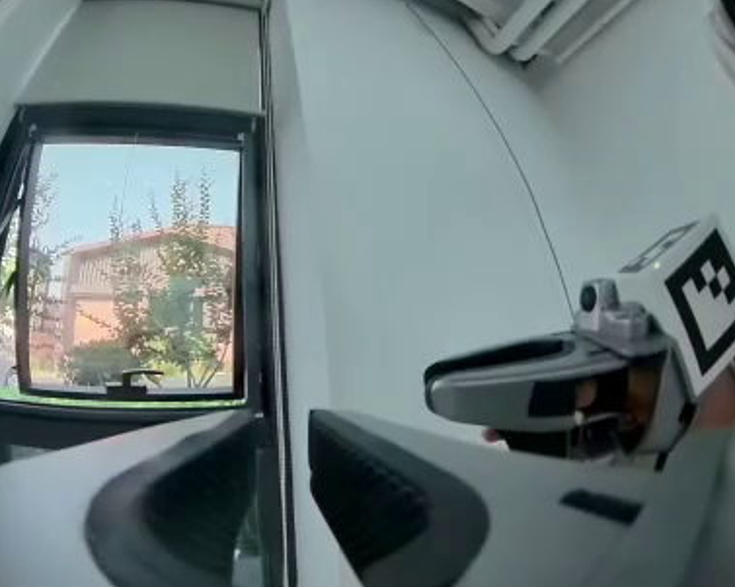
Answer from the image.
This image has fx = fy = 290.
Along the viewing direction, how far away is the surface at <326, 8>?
70 cm

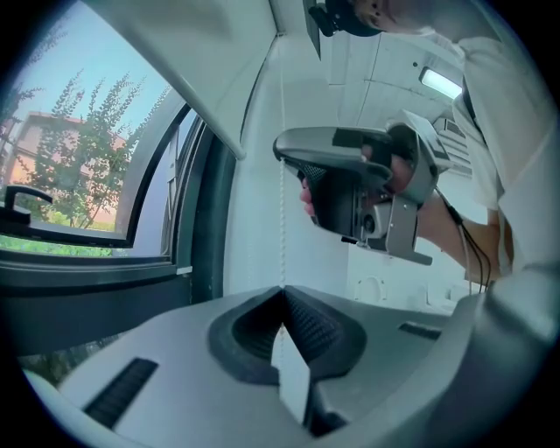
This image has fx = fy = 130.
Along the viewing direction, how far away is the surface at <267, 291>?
10 cm

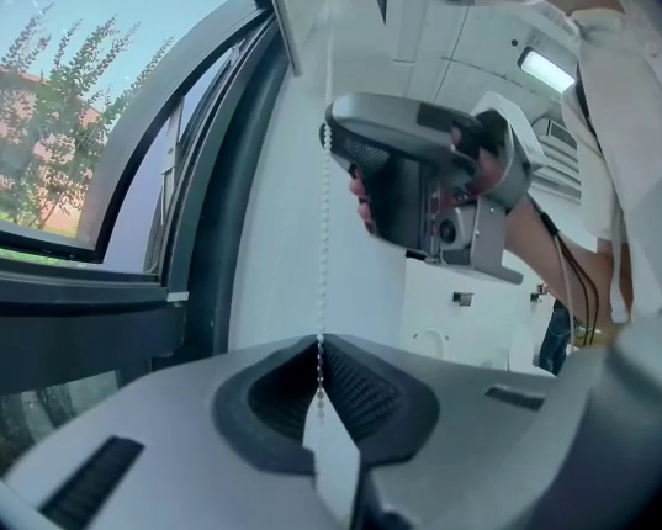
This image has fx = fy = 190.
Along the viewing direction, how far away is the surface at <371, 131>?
9 cm

